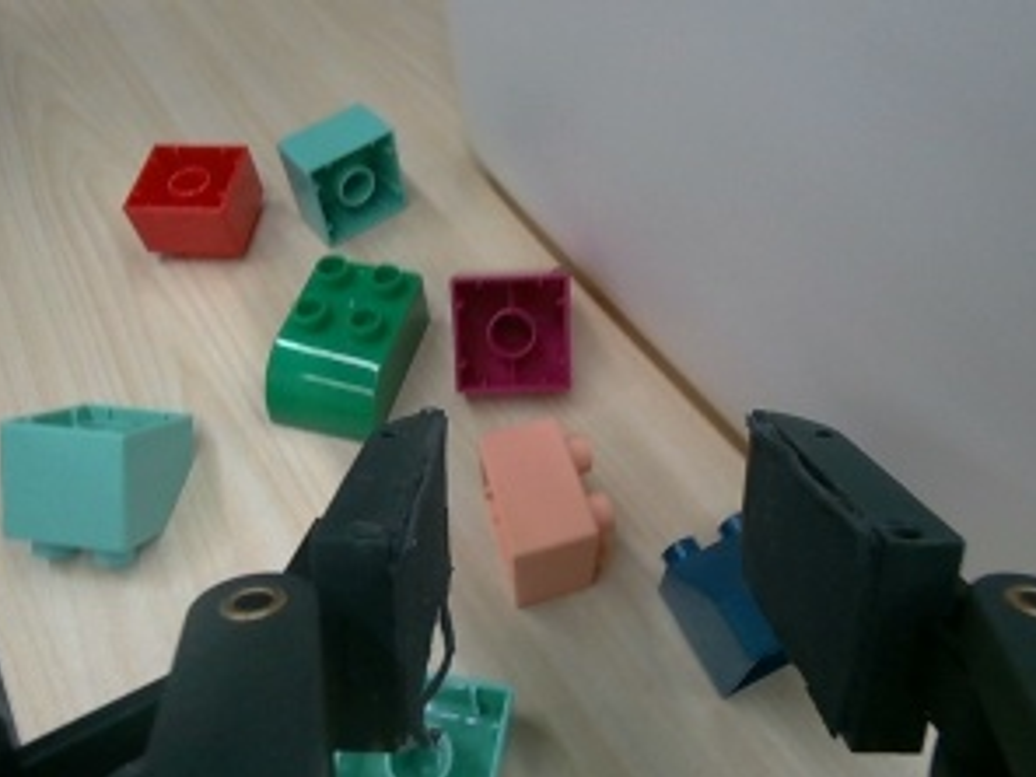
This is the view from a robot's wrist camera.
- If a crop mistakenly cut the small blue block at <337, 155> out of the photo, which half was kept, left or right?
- right
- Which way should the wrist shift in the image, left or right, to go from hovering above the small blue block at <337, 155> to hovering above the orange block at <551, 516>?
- right
